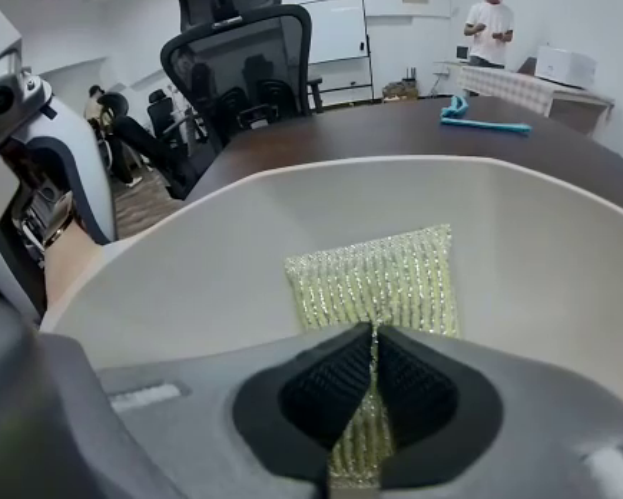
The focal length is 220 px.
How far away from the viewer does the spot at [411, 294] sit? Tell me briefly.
Roughly 11.8 centimetres from the viewpoint.

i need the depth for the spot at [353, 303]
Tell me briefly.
Close to 12.8 centimetres.

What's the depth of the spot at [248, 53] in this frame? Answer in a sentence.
The camera is 58.8 centimetres from the spot at [248, 53].

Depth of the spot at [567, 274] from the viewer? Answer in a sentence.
Its depth is about 5.5 centimetres.

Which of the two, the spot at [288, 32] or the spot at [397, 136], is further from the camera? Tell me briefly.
Looks like the spot at [288, 32].

